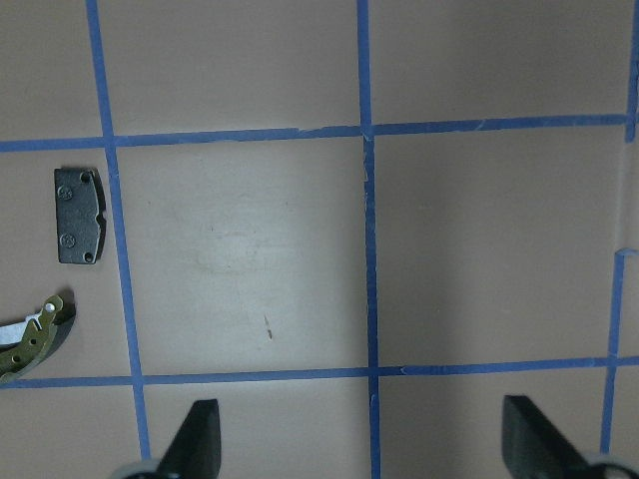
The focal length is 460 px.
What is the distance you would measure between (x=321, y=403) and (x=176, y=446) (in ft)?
1.252

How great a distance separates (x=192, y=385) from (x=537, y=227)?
37.8 cm

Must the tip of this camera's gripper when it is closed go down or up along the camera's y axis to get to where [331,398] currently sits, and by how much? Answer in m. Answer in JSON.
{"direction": "down", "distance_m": 0.105}

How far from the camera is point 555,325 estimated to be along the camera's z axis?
1.513ft

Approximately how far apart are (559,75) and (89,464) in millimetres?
610

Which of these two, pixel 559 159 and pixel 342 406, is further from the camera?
pixel 342 406

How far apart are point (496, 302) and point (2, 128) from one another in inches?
19.63

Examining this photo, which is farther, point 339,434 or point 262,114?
point 339,434

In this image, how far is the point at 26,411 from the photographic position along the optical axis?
48.3 cm

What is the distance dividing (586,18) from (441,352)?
0.335m

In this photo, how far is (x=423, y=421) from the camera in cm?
48.2

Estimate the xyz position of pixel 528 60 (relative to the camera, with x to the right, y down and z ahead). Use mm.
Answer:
(185, -162, 414)

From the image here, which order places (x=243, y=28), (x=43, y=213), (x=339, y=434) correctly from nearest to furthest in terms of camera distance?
(x=243, y=28) < (x=43, y=213) < (x=339, y=434)

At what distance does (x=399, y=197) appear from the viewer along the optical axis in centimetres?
43.8

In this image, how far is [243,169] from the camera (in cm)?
43.5

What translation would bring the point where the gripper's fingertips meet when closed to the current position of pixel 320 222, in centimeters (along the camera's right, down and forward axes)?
(-1.4, -7.6, 28.3)

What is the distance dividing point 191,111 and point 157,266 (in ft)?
0.501

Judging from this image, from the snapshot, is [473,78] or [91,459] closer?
[473,78]

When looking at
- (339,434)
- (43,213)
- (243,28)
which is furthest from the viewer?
(339,434)

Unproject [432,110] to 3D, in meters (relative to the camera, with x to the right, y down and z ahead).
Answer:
(0.101, -0.120, 0.423)

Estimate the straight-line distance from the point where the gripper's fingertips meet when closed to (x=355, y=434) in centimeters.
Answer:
35.6

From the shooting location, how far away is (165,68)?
0.418 metres

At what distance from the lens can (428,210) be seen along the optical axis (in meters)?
0.440

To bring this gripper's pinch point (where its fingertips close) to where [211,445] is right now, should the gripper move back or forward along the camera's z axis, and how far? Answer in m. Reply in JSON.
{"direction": "back", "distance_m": 0.026}

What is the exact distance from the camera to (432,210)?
1.444 feet

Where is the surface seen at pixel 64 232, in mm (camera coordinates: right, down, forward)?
(-243, -9, 437)

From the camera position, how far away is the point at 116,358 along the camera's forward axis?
0.471 meters
